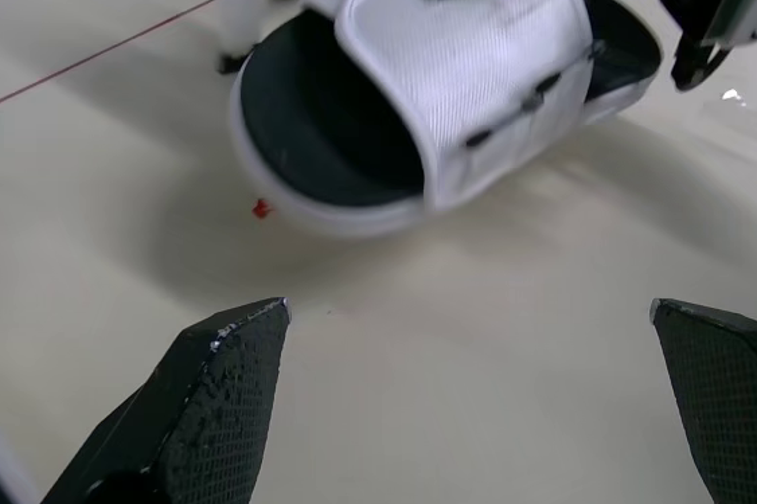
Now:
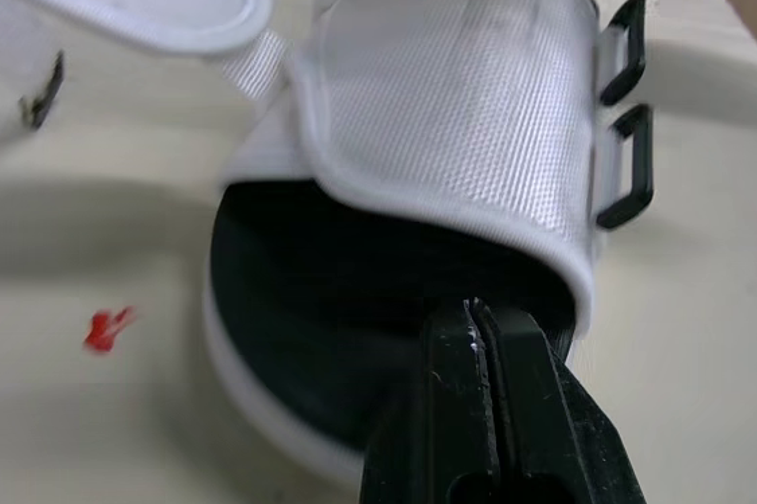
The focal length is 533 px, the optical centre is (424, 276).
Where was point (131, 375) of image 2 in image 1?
[255, 241]
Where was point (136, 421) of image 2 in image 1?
[252, 262]
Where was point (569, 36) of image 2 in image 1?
[536, 133]
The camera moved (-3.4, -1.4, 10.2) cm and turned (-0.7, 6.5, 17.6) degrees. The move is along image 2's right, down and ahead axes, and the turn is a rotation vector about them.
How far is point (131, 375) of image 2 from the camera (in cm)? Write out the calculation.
Match in image 1: (255, 241)
Lens distortion: small
Corrected for the turn = (255, 241) rotated by (0.7, -6.5, -17.6) degrees = (183, 297)
Disparity in y = 297 − 375 = -78 px
Pixels from centre = 297 − 276 = 21 px
Depth = (focal length × move down − pixels from centre × move ahead) / disparity = (533 × (-1.4) − 21 × 10.2) / (-78) = (-746.2 − 214.2) / (-78) = -960.4 / (-78) = 12.3 cm
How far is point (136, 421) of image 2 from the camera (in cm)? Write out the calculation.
Match in image 1: (252, 262)
Lens distortion: small
Corrected for the turn = (252, 262) rotated by (0.7, -6.5, -17.6) degrees = (186, 319)
Disparity in y = 319 − 421 = -102 px
Pixels from centre = 319 − 276 = 43 px
Depth = (focal length × move down − pixels from centre × move ahead) / disparity = (533 × (-1.4) − 43 × 10.2) / (-102) = (-746.2 − 438.6) / (-102) = -1184.8 / (-102) = 11.6 cm
